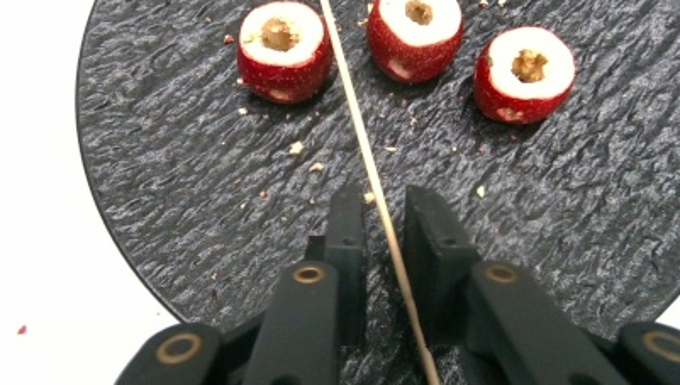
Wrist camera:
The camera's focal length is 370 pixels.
**Question:** Distance from the spot at pixel x=43, y=280 to the spot at pixel x=585, y=168? Use inches.
**Answer:** About 7.2 inches, straight-line.

**Question:** What distance is there between the spot at pixel x=546, y=143 and the spot at pixel x=167, y=307? Use inches.
**Answer:** About 5.0 inches apart.

**Question:** Need depth of the spot at pixel x=43, y=280 from the camera. Use inches.
**Answer:** 4.9 inches from the camera.

**Question:** Estimate the true distance between the spot at pixel x=5, y=109 and the spot at pixel x=399, y=151. Use inches.
**Answer:** They're about 5.8 inches apart.

**Question:** Tell me which of the spot at pixel x=5, y=109 and the spot at pixel x=263, y=31 sits nearer to the lens.
**Answer:** The spot at pixel x=263, y=31 is closer.

**Question:** camera to the spot at pixel x=546, y=143 distance pls
Use inches.
**Answer:** 4.8 inches from the camera.

**Question:** Tell me how far into the scene the spot at pixel x=399, y=151 sits, measured from the camera. Use inches.
**Answer:** 4.8 inches from the camera.

